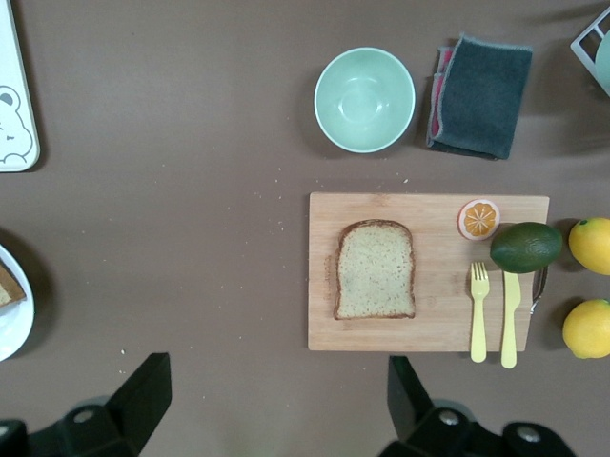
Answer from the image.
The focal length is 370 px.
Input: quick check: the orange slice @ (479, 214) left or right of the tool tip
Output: right
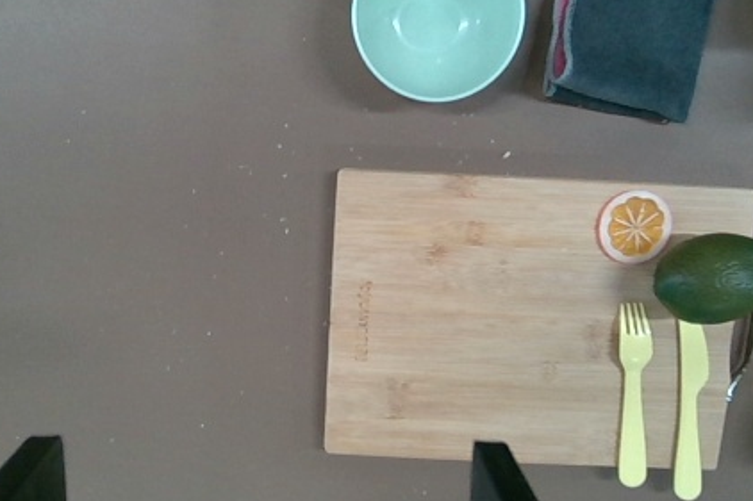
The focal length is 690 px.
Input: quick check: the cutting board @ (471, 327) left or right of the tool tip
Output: right
